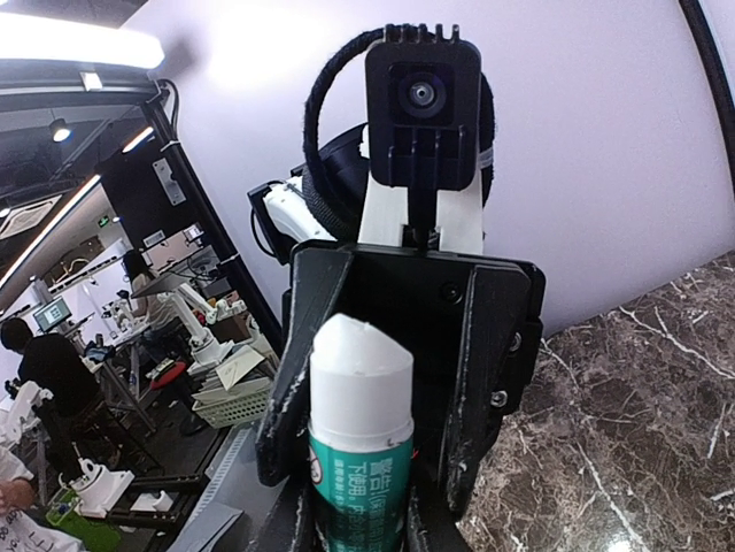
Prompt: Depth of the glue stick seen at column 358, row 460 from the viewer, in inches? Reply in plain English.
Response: It's 2.8 inches away.

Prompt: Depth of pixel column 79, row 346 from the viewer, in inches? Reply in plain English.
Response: It's 110.1 inches away.

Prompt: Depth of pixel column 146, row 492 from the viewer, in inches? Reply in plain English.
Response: It's 28.0 inches away.

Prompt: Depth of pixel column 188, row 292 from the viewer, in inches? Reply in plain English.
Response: It's 48.5 inches away.

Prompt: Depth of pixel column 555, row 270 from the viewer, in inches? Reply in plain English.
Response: It's 25.6 inches away.

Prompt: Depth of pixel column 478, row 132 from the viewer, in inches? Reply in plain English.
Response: It's 4.7 inches away.

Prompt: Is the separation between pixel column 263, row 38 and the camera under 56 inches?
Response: Yes.

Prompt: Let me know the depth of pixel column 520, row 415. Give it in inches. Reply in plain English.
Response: 20.4 inches or so.

